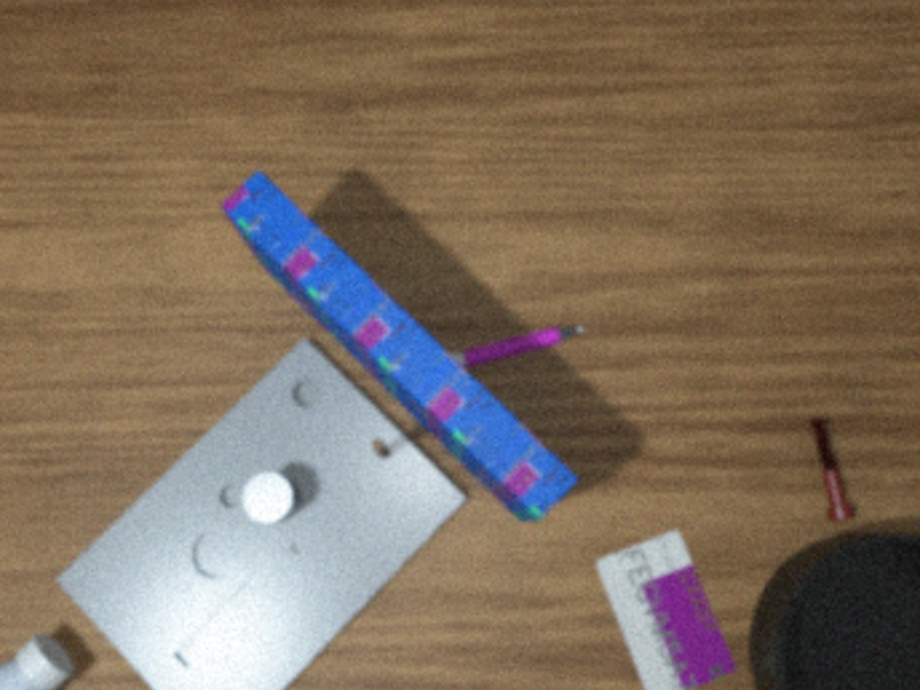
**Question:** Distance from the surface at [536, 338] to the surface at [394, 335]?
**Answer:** About 0.15 m

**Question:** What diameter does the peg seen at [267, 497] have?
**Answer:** About 0.03 m

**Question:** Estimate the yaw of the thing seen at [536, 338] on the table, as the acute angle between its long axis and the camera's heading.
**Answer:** About 71°

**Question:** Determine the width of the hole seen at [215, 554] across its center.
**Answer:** About 0.03 m

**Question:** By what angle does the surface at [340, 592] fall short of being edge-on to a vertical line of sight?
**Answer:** About 90°

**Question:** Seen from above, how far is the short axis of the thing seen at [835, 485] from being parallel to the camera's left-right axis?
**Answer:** About 14°

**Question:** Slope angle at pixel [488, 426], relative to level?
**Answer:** About 0°

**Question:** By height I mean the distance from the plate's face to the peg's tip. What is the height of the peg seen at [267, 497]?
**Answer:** About 0.04 m

